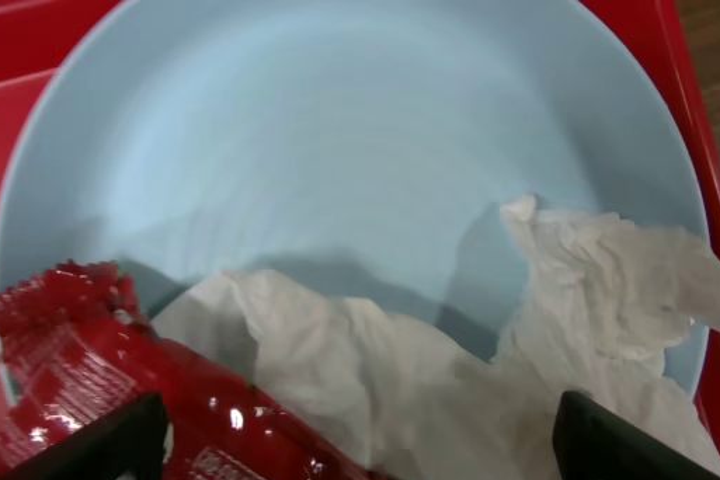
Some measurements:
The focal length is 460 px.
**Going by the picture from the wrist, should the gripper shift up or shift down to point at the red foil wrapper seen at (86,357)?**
Head up to aim at the red foil wrapper seen at (86,357).

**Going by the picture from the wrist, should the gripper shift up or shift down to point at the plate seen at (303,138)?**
Head up to aim at the plate seen at (303,138).

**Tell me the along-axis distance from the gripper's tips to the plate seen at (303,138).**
The plate seen at (303,138) is 67 millimeters ahead.

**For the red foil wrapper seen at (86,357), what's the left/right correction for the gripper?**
Should be 57 millimeters to the left.

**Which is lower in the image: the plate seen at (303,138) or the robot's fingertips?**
The robot's fingertips are lower in the image.

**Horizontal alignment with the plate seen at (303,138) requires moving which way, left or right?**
left

